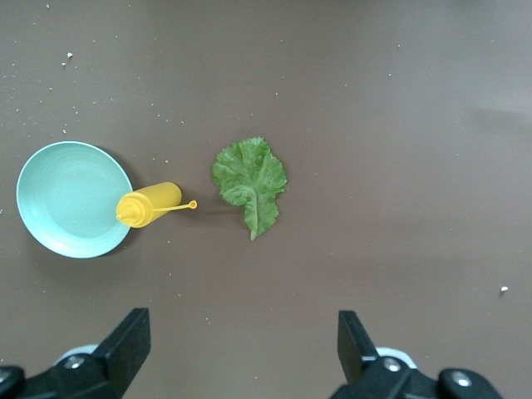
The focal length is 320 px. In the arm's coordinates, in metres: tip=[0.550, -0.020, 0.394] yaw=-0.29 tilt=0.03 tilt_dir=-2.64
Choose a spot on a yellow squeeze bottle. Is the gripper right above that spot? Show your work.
Yellow squeeze bottle: pixel (143, 205)
Where the gripper would land: (264, 205)
Error right in the image ≈ -0.150 m
Error up in the image ≈ 0.021 m
Image right, in the arm's axes = (cos(yaw), sin(yaw)) = (cos(-0.29), sin(-0.29)) = (0.958, -0.286)
Image up, in the arm's axes = (-sin(yaw), cos(yaw)) = (0.286, 0.958)
Move = error right × image right + error up × image up = -0.150 × (0.958, -0.286) + 0.021 × (0.286, 0.958) = (-0.138, 0.063) m
New position = tip + move = (0.550, -0.020) + (-0.138, 0.063) = (0.412, 0.043) m
Length of the move = √((-0.138)² + 0.063²) = 0.152 m
Lined up (within 0.02 m)? 0.152 ≥ 0.02, so no
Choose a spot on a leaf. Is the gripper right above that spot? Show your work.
Leaf: pixel (250, 176)
Where the gripper would land: (264, 205)
Error right in the image ≈ -0.022 m
Error up in the image ≈ 0.049 m
Image right, in the arm's axes = (cos(yaw), sin(yaw)) = (cos(-0.29), sin(-0.29)) = (0.958, -0.286)
Image up, in the arm's axes = (-sin(yaw), cos(yaw)) = (0.286, 0.958)
Move = error right × image right + error up × image up = -0.022 × (0.958, -0.286) + 0.049 × (0.286, 0.958) = (-0.007, 0.053) m
New position = tip + move = (0.550, -0.020) + (-0.007, 0.053) = (0.543, 0.033) m
Length of the move = √((-0.007)² + 0.053²) = 0.053 m
Lined up (within 0.02 m)? 0.053 ≥ 0.02, so no
